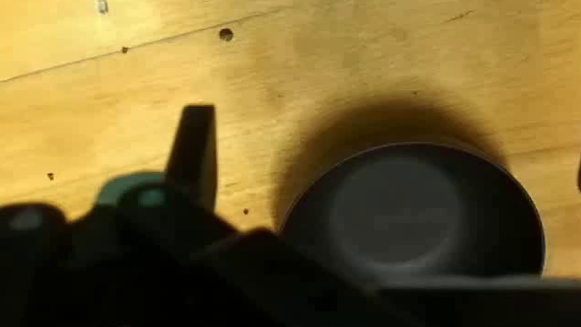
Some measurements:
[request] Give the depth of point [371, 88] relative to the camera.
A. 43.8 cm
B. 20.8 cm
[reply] A
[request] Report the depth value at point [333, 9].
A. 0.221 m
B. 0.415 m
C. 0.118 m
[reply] B
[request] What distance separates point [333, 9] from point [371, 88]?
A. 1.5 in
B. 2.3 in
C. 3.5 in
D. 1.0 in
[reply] B
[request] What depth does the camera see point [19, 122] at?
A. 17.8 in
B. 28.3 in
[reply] A
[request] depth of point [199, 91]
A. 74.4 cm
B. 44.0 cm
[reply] B
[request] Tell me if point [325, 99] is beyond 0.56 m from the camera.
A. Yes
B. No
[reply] B
